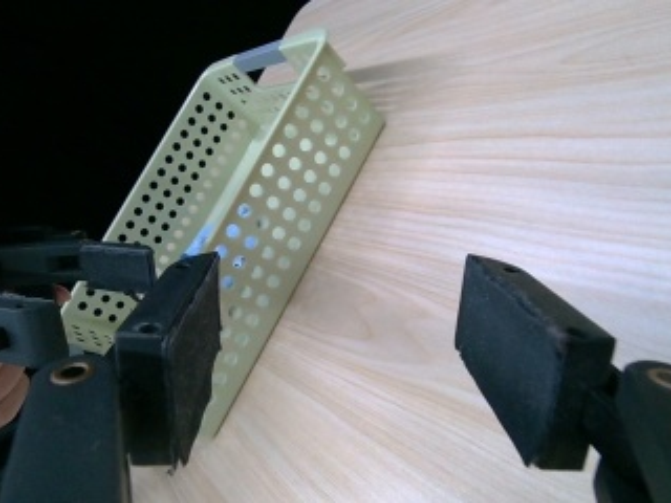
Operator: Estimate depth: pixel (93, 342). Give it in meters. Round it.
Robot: Roughly 0.40 meters.
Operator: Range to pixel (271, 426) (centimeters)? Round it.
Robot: Around 28 centimeters.
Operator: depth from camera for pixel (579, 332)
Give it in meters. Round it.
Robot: That's 0.07 meters.
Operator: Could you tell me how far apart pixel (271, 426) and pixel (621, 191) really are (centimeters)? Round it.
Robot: Roughly 23 centimeters.
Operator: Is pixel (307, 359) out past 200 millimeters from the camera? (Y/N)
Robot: Y
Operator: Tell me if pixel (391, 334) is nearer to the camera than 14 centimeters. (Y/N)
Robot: N
